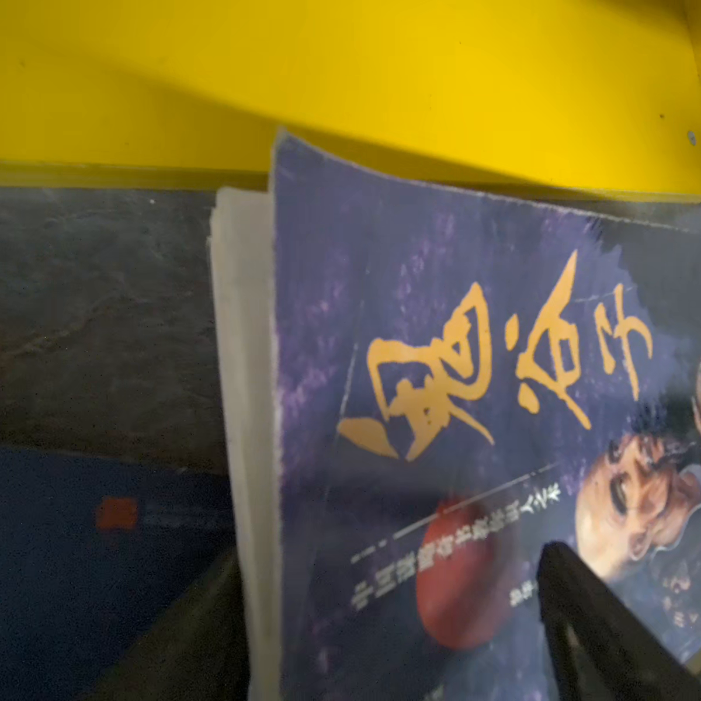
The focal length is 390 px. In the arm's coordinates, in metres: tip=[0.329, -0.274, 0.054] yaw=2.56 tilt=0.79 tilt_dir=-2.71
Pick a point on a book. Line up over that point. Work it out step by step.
Book: at (483, 373)
Going straight down, the gripper lands at: (384, 573)
Gap right in the picture: about 0.027 m
Gap up in the picture: about 0.046 m
Picture right, in the arm's axes = (cos(yaw), sin(yaw)) = (cos(2.56), sin(2.56)) = (-0.836, 0.549)
Picture up, in the arm's axes = (-sin(yaw), cos(yaw)) = (-0.549, -0.836)
Move = gap right * picture right + gap up * picture up = 0.027 * (-0.836, 0.549) + 0.046 * (-0.549, -0.836) = (-0.048, -0.024) m
New position = tip + move = (0.329, -0.274) + (-0.048, -0.024) = (0.281, -0.298) m
Length of the move = sqrt((-0.048)^2 + (-0.024)^2) = 0.054 m
Lined up before moving (within 0.02 m)? 0.054 >= 0.02, so no
